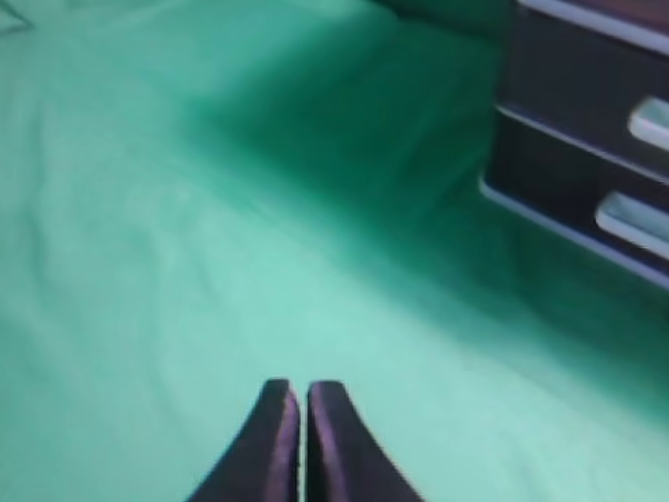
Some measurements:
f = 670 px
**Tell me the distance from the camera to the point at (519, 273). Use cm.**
56 cm

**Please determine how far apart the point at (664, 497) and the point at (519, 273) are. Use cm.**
19 cm

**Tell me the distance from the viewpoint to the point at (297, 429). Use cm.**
10 cm

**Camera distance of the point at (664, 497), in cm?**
43 cm

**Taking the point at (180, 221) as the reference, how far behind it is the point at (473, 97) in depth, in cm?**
10 cm

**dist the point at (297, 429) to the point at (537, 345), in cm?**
45 cm

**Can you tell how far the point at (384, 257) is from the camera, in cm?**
58 cm

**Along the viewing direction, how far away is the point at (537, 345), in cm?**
51 cm

